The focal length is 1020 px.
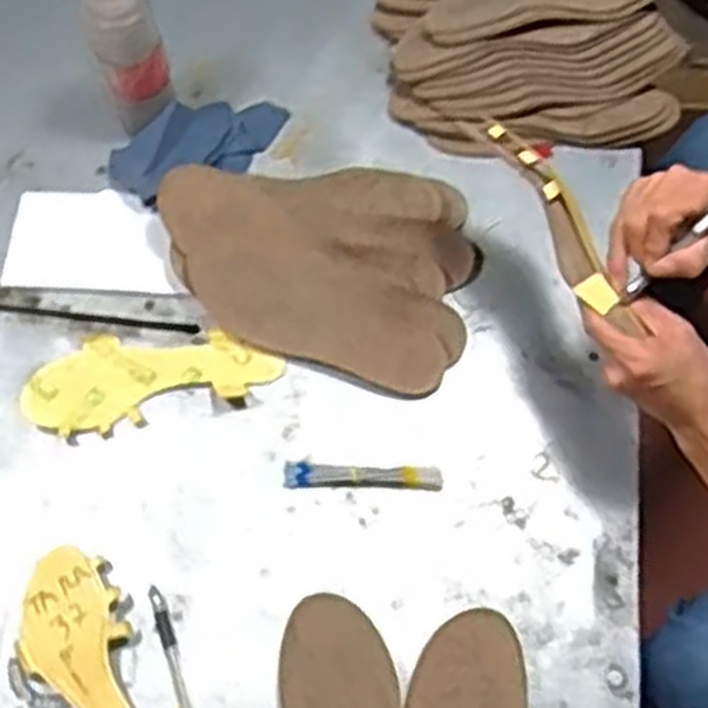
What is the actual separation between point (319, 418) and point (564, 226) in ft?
0.900

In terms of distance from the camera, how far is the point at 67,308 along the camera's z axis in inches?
36.83

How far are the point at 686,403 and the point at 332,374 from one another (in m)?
0.314

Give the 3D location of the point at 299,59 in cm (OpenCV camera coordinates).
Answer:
(-5.7, -30.7, 104.6)

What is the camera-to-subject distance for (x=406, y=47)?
0.988 meters

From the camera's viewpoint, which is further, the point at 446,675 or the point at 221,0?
the point at 221,0

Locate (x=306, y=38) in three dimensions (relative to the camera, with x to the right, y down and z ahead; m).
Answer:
(-0.050, -0.333, 1.059)

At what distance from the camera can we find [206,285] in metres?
0.925

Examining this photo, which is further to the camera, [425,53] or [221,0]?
[221,0]

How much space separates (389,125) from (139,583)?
1.631 ft

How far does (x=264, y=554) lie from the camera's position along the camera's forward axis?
852 millimetres

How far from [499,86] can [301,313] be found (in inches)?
11.53

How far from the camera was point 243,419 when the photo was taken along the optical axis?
89.3 cm

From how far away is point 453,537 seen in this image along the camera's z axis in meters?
0.856

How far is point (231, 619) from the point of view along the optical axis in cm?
83.0

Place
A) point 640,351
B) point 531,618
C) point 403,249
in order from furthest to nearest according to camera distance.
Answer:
point 403,249 → point 531,618 → point 640,351

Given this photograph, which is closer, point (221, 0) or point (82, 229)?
point (82, 229)

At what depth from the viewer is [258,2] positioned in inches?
42.46

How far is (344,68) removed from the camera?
1.041 m

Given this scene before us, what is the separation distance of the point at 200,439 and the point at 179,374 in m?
0.062

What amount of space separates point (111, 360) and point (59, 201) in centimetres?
18.3

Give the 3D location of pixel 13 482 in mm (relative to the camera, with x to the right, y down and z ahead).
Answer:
(-293, 110, 881)

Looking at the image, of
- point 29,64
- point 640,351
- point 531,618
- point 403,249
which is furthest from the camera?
point 29,64
